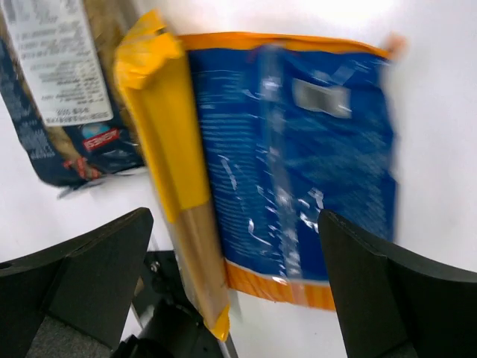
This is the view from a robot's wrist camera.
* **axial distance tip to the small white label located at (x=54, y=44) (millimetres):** 125
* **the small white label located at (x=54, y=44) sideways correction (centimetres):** left: 13
